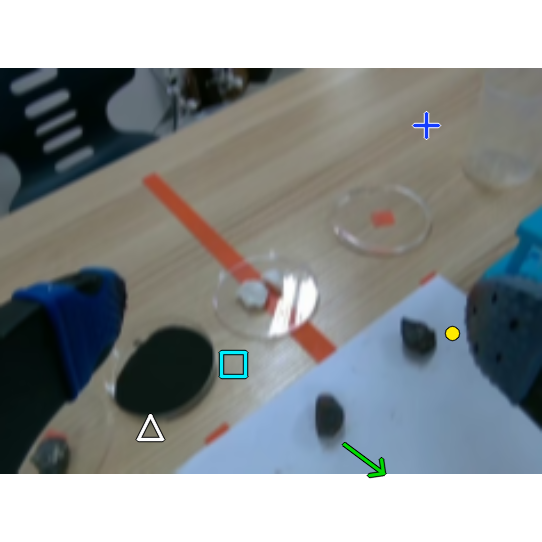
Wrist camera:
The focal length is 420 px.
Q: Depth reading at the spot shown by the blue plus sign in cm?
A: 49
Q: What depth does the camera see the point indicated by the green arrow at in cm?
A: 26
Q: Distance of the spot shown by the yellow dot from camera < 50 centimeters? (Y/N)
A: Y
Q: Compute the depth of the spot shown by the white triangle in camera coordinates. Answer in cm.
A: 29
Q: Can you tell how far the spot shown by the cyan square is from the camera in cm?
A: 32
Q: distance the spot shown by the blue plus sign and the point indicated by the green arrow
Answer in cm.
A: 38
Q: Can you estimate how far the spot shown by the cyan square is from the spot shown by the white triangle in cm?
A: 7
